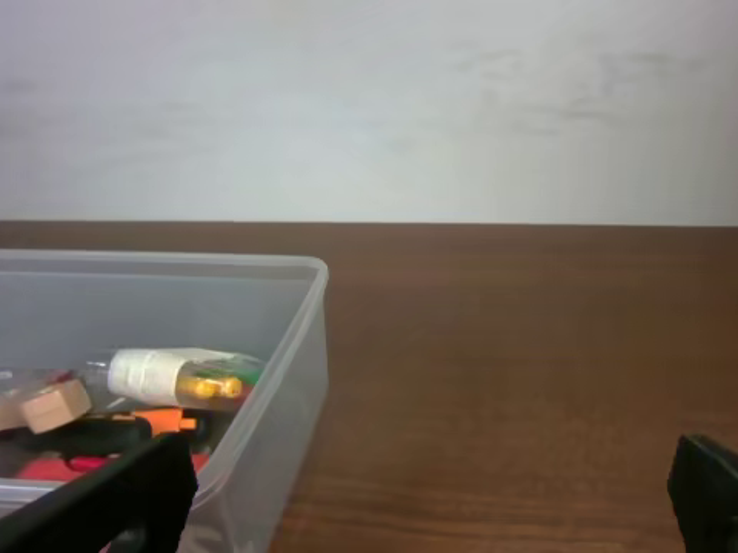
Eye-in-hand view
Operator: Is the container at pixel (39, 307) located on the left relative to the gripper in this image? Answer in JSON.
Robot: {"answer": true}
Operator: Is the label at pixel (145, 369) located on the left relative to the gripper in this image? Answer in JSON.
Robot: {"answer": true}
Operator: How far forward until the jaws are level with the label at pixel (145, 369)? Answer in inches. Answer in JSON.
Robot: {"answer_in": 6.9}
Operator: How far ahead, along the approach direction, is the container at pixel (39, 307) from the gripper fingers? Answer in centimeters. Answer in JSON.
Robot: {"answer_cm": 24.7}
